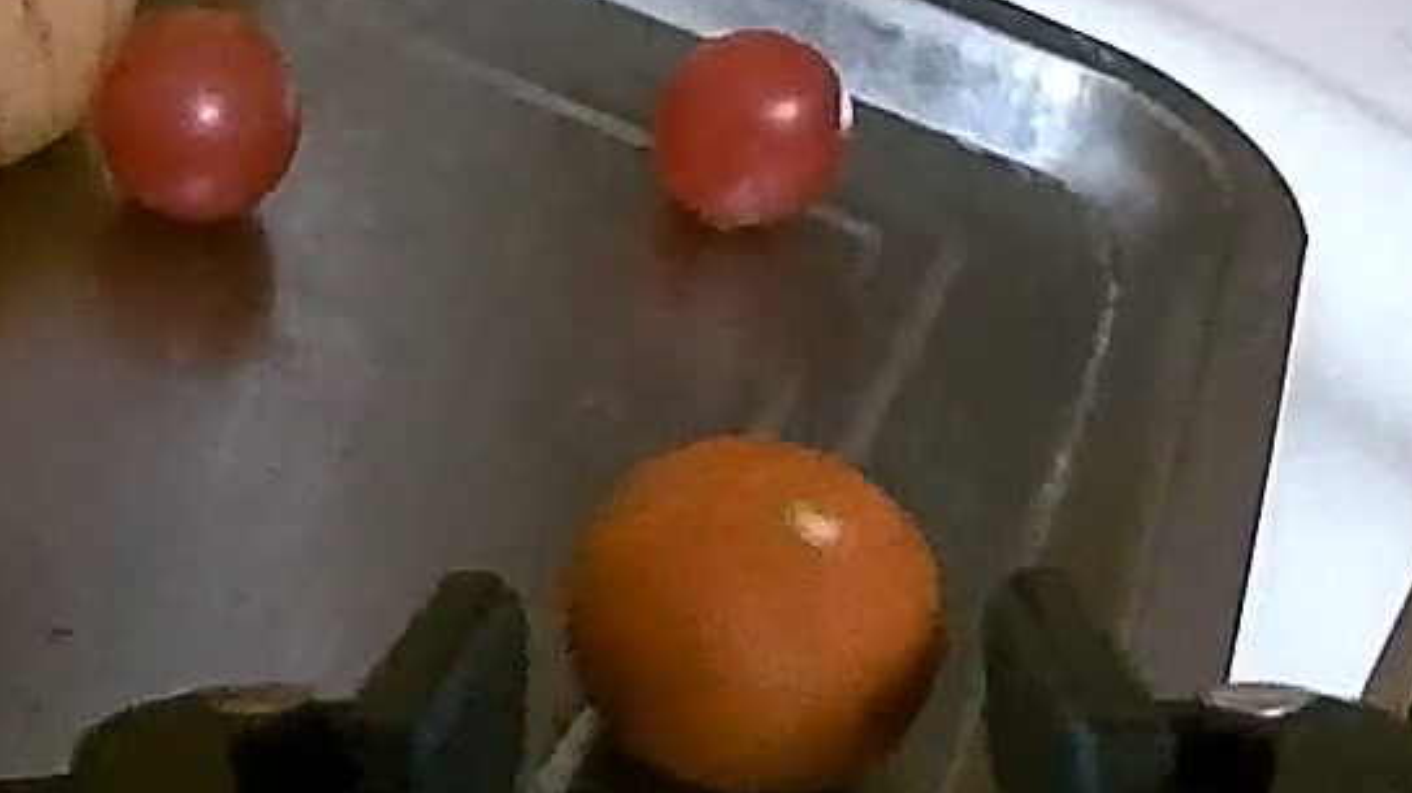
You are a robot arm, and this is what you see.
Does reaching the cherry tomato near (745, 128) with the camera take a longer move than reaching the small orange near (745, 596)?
yes
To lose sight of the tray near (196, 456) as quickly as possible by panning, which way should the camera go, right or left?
right
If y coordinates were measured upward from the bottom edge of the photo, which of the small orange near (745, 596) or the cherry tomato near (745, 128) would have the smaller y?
the small orange
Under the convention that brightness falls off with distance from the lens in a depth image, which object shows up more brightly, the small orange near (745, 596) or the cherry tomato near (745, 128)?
the small orange
